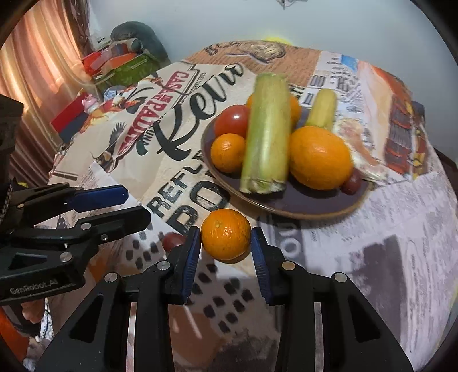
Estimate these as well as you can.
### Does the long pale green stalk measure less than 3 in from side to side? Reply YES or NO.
YES

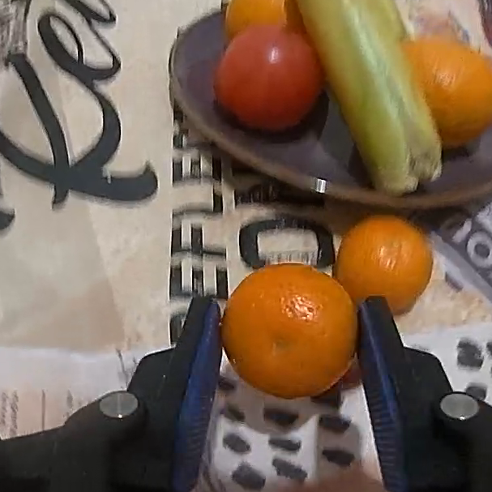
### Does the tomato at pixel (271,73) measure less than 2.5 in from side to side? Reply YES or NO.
YES

